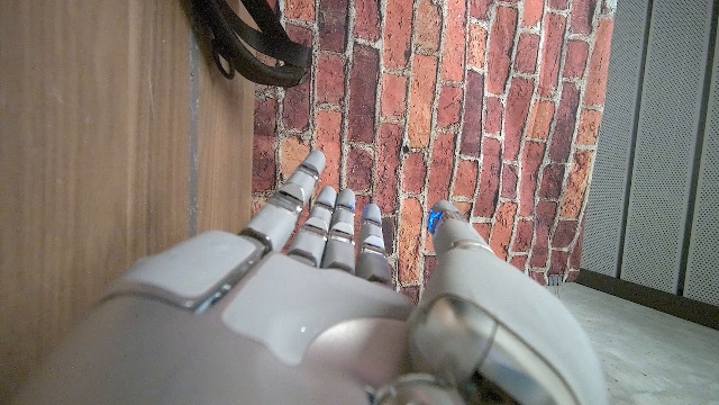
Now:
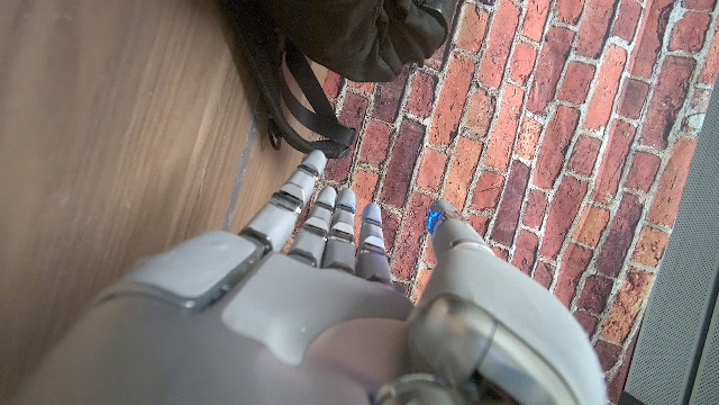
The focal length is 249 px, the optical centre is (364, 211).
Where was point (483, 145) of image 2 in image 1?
[438, 60]
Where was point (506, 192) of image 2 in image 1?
[466, 104]
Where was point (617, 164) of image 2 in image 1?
[555, 57]
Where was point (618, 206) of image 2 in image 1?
[560, 96]
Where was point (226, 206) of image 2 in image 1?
[188, 145]
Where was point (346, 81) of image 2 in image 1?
[283, 11]
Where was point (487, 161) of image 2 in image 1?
[444, 76]
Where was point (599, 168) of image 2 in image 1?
[541, 63]
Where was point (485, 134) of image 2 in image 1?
[438, 47]
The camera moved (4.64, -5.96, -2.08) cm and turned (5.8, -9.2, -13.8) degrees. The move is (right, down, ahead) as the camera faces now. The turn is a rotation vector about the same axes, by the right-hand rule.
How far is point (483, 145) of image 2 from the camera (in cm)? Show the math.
Match in image 1: (438, 60)
Lens distortion: small, but non-square pixels can throw off triangulation
Depth ≈ 57.0 cm
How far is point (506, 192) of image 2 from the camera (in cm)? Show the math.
Match in image 1: (466, 104)
Lens distortion: small, but non-square pixels can throw off triangulation
Depth ≈ 58.2 cm
